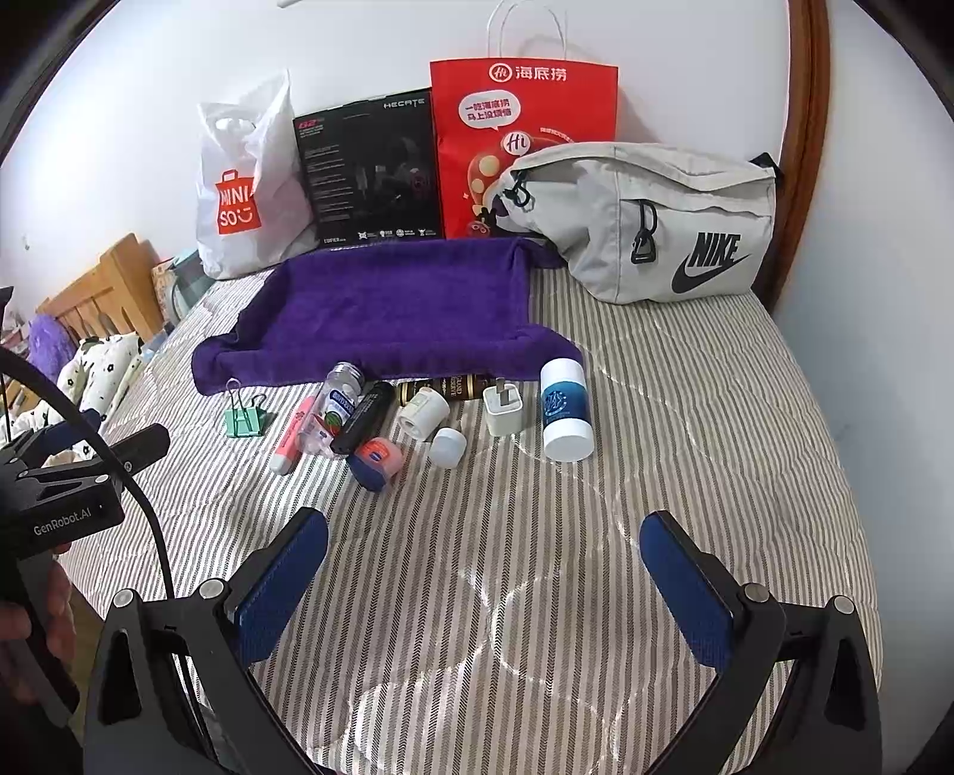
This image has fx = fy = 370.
Turn the picture a quarter turn clockwise: would the white jar be below or above the grey pouch?
above
When the grey pouch is dragged toward the photo's centre, which side of it trails, right or left?
right
